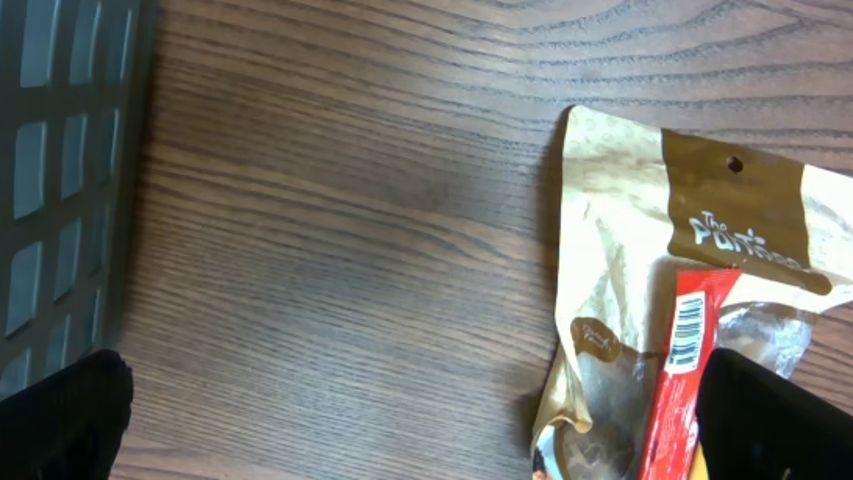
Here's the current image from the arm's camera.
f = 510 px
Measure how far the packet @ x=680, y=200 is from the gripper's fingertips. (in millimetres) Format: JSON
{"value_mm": 165}
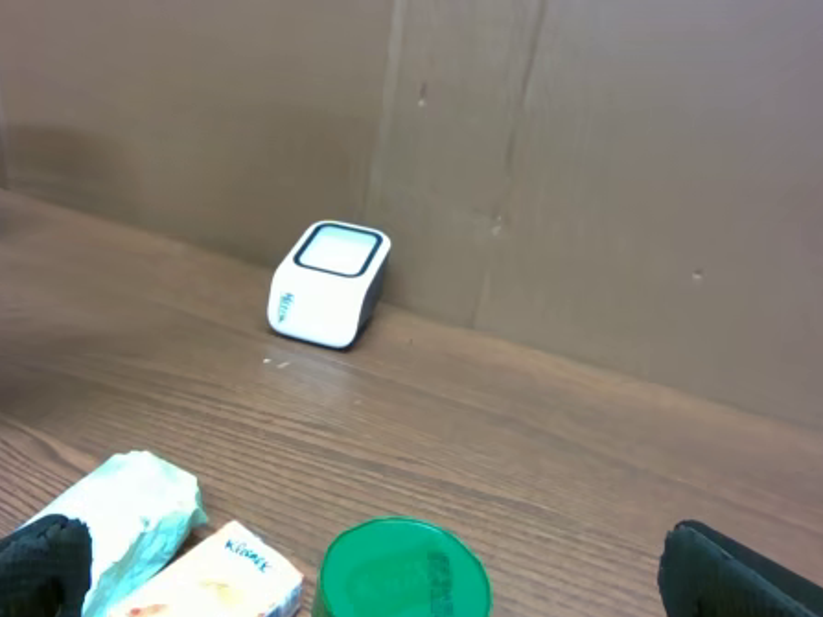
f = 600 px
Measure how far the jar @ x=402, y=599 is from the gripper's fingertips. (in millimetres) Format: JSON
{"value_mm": 135}
